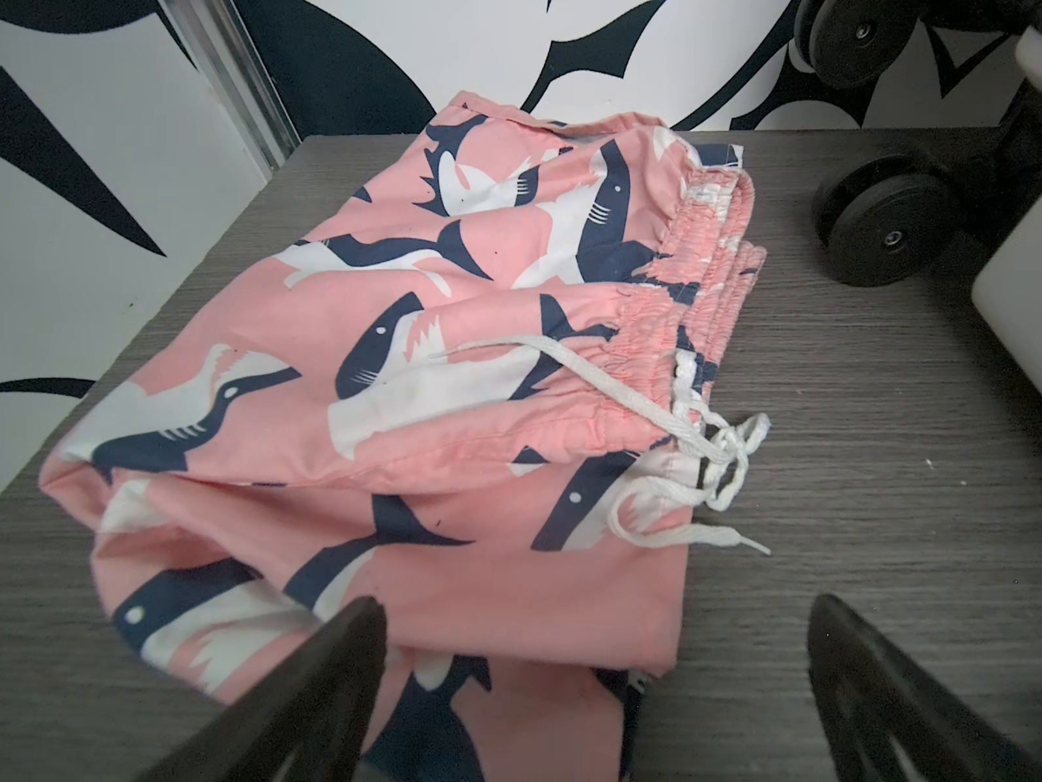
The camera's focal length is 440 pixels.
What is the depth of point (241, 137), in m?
0.373
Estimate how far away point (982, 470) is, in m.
0.178
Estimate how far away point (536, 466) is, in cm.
16.4
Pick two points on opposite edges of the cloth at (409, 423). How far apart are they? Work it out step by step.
Physical span: about 23.1 cm
Edge pixels: (145, 365), (696, 486)
Span in the image = sqrt((696 - 145)^2 + (486 - 365)^2) = 564 px
